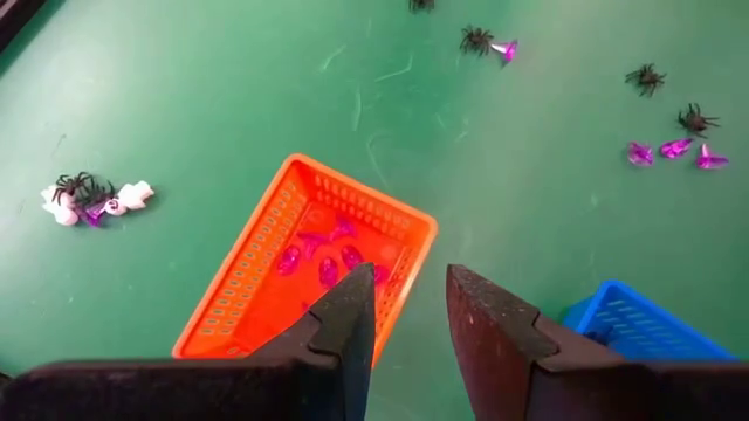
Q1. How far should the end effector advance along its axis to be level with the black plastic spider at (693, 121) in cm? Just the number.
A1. 23.8

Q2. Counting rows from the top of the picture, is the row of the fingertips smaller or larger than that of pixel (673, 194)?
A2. larger

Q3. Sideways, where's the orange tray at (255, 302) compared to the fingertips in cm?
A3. left by 10.3

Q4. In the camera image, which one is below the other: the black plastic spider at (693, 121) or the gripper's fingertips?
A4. the gripper's fingertips

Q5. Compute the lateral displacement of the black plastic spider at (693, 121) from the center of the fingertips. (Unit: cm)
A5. right by 26.3

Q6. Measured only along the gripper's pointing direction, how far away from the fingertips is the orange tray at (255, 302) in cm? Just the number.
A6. 14.9

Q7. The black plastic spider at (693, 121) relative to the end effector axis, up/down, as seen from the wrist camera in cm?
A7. up by 2.0

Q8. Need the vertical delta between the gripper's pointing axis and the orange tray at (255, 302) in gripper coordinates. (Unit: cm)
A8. down by 10.5

